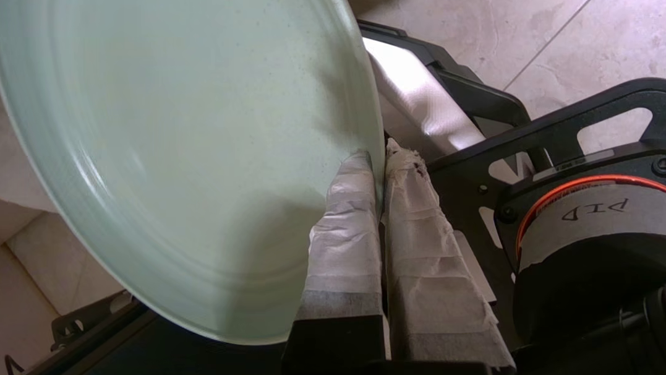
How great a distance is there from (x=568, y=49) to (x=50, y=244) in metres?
1.83

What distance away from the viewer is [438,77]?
0.44m

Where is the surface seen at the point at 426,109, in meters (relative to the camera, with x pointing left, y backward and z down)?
(-0.108, -0.451, -0.089)

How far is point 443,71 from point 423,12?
0.24 m

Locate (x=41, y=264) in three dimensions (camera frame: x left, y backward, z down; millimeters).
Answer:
(1223, -1710, 323)

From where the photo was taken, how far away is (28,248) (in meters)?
1.66

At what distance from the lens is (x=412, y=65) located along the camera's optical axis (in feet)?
1.47

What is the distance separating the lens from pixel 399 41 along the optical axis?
1.466ft

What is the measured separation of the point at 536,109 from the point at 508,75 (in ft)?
0.23

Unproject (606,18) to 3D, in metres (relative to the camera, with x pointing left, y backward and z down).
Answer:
(-0.387, -0.542, -0.239)

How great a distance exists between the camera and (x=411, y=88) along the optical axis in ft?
1.48

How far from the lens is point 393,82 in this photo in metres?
0.45

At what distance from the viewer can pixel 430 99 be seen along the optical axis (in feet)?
1.47

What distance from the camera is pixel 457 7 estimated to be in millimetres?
613

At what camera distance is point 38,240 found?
1.59 m

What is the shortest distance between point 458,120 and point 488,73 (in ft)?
0.80
